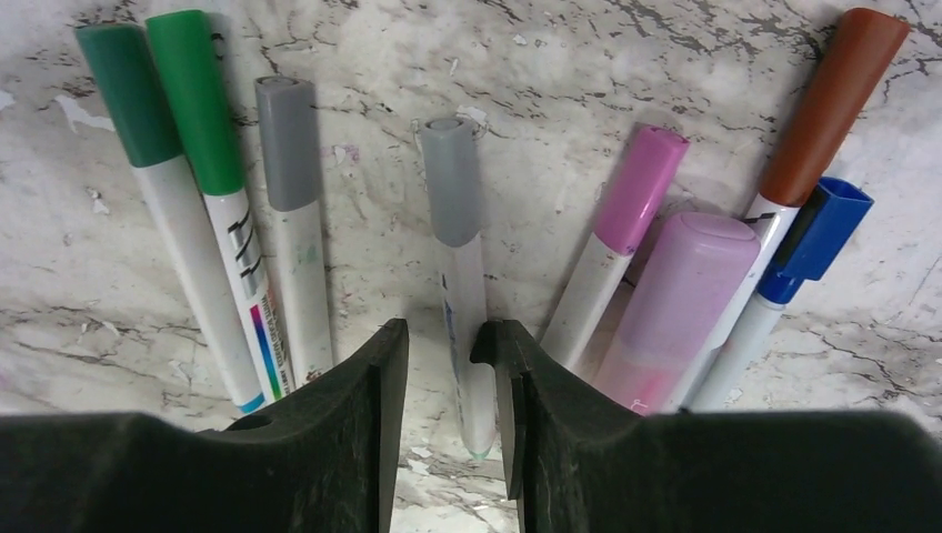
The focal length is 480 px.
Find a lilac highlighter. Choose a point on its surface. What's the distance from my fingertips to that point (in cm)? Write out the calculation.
Where the fingertips would meet: at (452, 329), depth ≈ 14.9 cm
Lilac highlighter: at (689, 300), depth ≈ 12.3 cm
Forward = object depth - fingertip depth = 12.3 - 14.9 = -2.6 cm
Right of the fingertips ≈ 6.2 cm
Down from the fingertips ≈ -1.0 cm
Total distance = √(forward² + right² + down²) = √((-2.6)² + 6.2² + (-1.0)²) = 6.8 cm
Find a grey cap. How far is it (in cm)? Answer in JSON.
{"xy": [289, 144], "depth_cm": 11.5}
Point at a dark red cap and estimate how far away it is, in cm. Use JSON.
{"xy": [828, 106], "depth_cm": 10.2}
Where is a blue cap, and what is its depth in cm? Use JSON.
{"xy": [821, 229], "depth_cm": 11.6}
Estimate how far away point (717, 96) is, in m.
0.111
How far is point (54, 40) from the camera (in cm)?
11.1
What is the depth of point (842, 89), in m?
0.100
